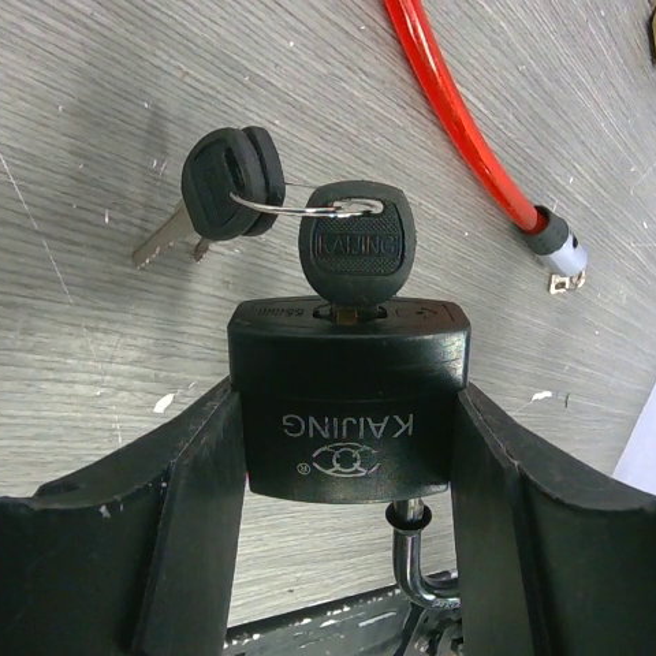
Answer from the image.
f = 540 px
1. what is distance of the key @ (357, 260) to the camera
In inches, please. Answer in JSON.
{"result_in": 4.7}
2. Let me know the depth of the black padlock. In inches, please. Answer in JSON.
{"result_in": 4.8}
3. For my lab report, what is the width of the black padlock? In inches, please. Answer in JSON.
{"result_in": 2.0}
